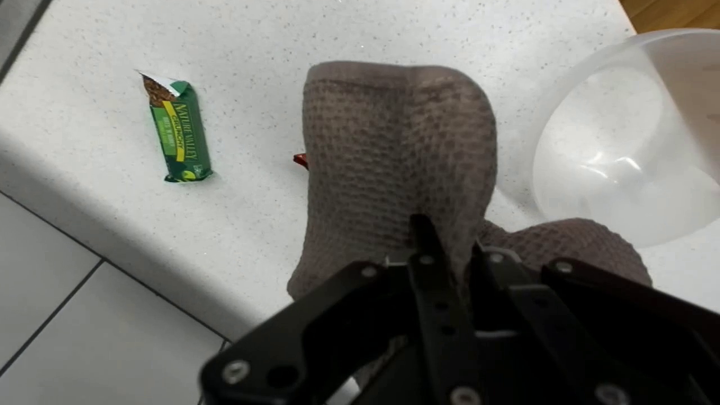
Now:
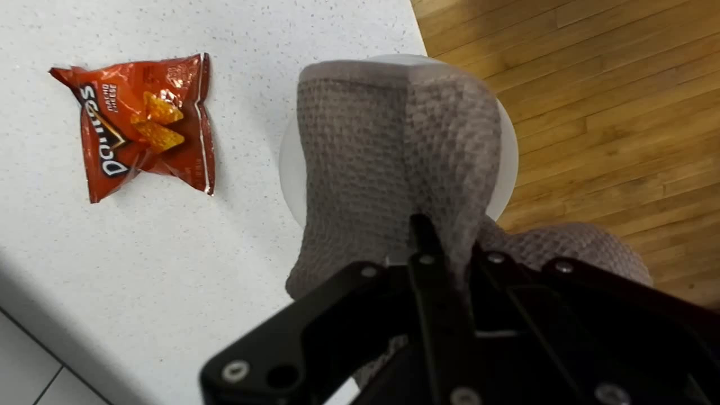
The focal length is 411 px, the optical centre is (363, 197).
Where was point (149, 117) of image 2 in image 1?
hidden
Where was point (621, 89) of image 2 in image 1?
out of view
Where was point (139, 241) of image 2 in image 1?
hidden
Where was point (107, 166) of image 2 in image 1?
hidden
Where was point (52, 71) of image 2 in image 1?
[295, 158]
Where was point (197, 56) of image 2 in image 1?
hidden
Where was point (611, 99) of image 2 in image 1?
out of view
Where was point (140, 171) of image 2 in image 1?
hidden
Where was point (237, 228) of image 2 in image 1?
hidden
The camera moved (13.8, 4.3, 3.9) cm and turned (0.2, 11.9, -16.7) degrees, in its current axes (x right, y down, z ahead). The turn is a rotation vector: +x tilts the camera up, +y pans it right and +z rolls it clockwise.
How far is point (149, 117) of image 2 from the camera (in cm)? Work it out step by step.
Same point in image 1: hidden, so can't triangulate
Estimated depth ≈ 36.3 cm
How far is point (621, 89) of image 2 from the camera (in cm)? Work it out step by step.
Same point in image 1: out of view, so can't triangulate
Estimated depth ≈ 125.4 cm
